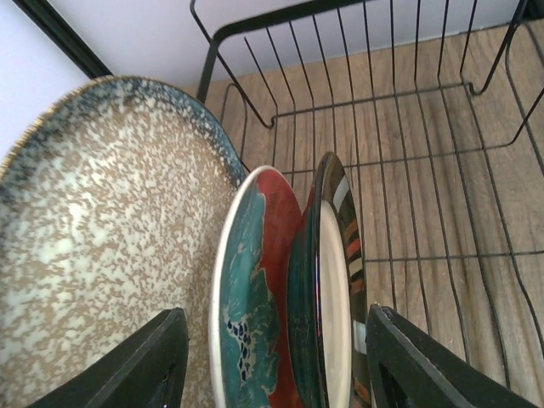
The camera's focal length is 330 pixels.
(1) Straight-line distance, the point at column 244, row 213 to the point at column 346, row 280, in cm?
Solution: It comes to 13.8cm.
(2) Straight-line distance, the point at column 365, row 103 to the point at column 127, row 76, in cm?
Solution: It comes to 34.2cm.
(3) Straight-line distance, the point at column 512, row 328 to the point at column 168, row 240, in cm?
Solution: It comes to 30.2cm.
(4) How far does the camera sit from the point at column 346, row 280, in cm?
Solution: I'd say 30.7cm.
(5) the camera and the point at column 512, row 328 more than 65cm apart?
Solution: no
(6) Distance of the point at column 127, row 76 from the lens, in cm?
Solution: The depth is 19.0cm.
